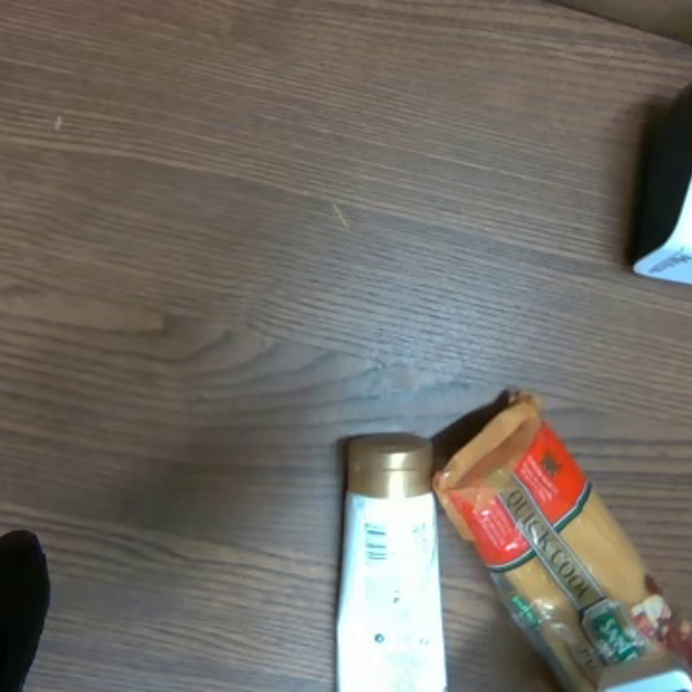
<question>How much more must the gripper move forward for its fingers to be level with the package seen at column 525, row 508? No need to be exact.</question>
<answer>20 centimeters</answer>
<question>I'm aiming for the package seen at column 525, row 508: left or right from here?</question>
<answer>right</answer>
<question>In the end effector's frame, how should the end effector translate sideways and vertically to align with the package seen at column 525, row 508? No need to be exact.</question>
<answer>right 9 centimeters / down 16 centimeters</answer>
